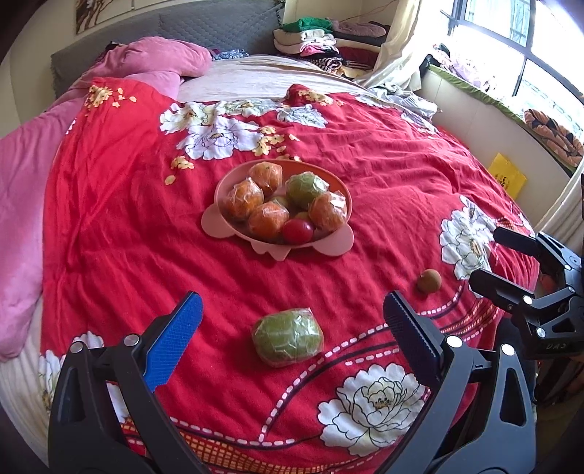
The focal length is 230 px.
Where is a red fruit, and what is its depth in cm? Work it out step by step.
Location: (296, 231)
Opposite edges: (281, 231), (314, 231)
Size in pixels = 314 - 281 = 33 px
Real size ≈ 3.1 cm
Distance from the camera = focal length × real size / size in pixels = 230 × 3.1 / 33 = 21.6 cm
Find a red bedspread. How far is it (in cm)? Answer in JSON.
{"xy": [126, 245], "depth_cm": 20.9}
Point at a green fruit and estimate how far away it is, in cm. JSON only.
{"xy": [305, 186], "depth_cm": 23.9}
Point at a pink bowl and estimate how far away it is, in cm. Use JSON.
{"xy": [337, 242], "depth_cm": 22.0}
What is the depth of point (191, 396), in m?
0.124
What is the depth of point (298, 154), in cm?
31.6
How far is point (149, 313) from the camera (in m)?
0.156
